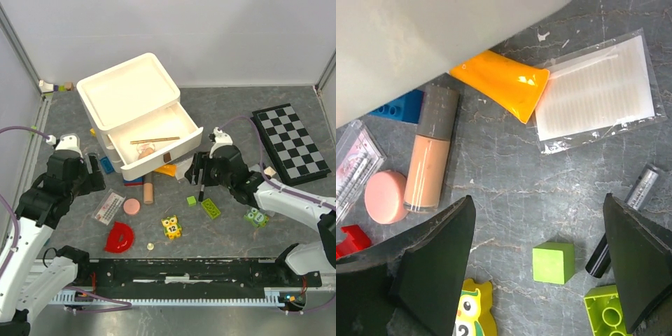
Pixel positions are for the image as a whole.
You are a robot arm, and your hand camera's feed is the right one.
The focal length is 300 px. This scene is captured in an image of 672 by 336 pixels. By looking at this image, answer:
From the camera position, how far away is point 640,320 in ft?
0.296

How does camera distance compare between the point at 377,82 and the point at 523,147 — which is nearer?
the point at 377,82

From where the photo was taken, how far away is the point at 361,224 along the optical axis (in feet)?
1.225

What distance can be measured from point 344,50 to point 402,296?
73mm

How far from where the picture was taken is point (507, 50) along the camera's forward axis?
0.269 metres

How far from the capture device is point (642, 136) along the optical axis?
0.678 ft

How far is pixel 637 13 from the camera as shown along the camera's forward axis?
20.9 centimetres

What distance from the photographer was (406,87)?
4.57 inches

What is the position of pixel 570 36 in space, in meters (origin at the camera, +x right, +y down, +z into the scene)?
(0.053, -0.106, 0.237)

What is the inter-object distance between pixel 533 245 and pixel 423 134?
0.138 m

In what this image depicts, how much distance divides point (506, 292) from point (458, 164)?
0.409 feet

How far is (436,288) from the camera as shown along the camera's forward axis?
98 mm

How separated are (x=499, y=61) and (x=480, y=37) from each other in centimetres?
16.7

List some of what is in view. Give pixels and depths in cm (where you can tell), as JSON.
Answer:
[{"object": "orange tube", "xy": [502, 80], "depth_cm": 25.2}, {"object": "green brick", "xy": [604, 315], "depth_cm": 19.9}, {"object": "green cube", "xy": [553, 262], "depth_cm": 21.7}, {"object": "flat clear packet", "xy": [595, 91]}, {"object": "thin black pencil", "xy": [600, 259], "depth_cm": 21.1}]

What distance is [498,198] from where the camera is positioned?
10.71 inches

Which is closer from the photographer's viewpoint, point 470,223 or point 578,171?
point 470,223

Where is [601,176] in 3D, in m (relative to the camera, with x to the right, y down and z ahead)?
(0.074, 0.007, 0.222)

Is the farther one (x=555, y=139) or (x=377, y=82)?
(x=555, y=139)
